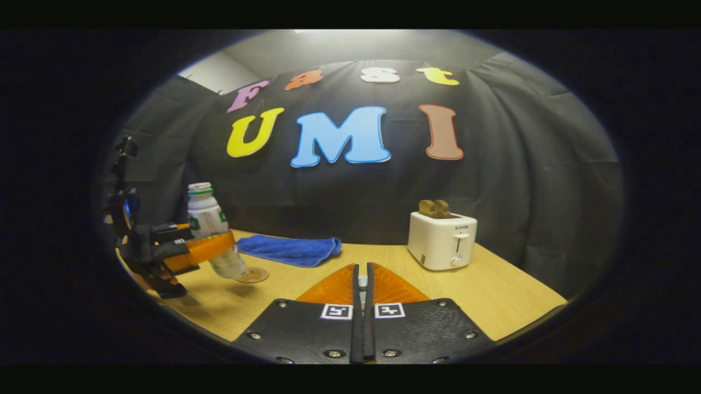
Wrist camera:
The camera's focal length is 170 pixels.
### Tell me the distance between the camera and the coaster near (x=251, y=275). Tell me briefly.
It's about 33.8 cm away.

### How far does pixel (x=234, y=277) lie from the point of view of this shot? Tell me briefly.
Approximately 19.5 cm.

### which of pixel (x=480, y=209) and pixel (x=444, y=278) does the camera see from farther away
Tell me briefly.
Pixel (x=480, y=209) lies farther out.

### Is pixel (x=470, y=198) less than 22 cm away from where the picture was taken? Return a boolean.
false

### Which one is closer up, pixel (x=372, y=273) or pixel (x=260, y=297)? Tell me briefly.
It's pixel (x=372, y=273).

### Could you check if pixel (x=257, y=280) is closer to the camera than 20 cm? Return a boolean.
false

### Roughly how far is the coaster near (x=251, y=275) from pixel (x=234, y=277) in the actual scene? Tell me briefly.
That's roughly 17.2 cm.

